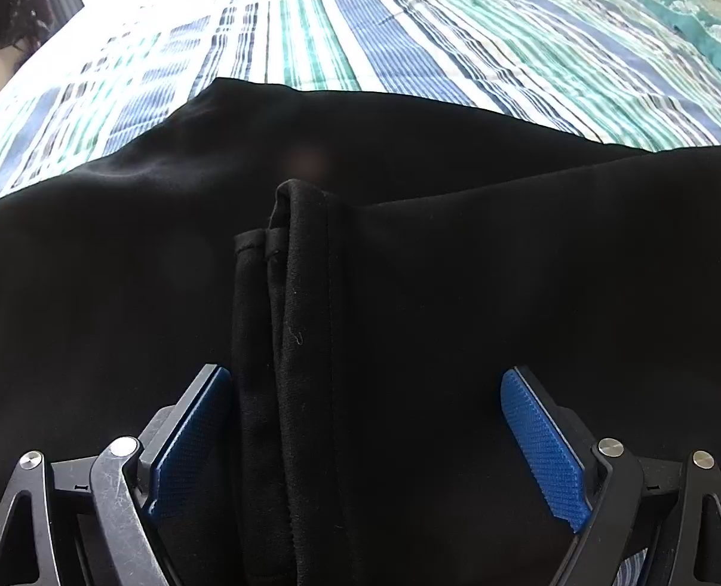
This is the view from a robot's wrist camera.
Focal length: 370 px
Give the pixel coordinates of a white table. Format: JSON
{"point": null}
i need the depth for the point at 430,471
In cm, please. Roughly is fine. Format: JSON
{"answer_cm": 10}
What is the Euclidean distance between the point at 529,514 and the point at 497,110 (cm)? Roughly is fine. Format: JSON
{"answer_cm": 22}
